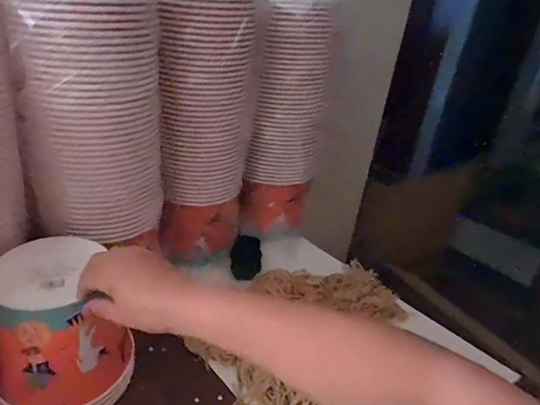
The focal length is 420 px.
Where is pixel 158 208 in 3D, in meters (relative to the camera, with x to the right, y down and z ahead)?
(-0.160, 0.009, 0.589)

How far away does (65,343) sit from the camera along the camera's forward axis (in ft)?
1.332

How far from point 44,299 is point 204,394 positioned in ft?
0.746

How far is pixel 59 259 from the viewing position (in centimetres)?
46.2

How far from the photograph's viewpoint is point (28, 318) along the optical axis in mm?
387

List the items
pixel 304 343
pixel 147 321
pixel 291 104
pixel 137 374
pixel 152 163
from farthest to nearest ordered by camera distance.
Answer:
1. pixel 291 104
2. pixel 152 163
3. pixel 137 374
4. pixel 147 321
5. pixel 304 343

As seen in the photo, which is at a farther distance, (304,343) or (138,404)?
(138,404)

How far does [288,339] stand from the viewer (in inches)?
13.14

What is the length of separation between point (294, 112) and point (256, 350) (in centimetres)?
46.4

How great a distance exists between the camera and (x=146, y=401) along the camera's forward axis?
1.573 feet

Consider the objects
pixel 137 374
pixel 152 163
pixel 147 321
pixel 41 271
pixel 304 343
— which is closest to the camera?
pixel 304 343

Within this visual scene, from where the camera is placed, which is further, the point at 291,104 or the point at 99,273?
the point at 291,104

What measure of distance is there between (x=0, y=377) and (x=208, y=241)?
0.358m

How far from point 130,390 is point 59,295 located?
6.16 inches

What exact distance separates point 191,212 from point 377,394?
44.5 centimetres

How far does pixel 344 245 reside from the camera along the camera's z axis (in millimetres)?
911

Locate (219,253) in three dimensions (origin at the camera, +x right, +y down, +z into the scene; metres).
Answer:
(-0.088, 0.087, 0.719)

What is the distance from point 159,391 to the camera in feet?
1.627

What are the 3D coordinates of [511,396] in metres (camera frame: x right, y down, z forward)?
(0.155, 0.126, 0.294)

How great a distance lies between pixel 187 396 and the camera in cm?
50.0

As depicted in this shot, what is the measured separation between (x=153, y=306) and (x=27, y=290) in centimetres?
15.3

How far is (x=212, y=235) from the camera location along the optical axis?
0.709 metres

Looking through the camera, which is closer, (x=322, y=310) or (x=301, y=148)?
(x=322, y=310)
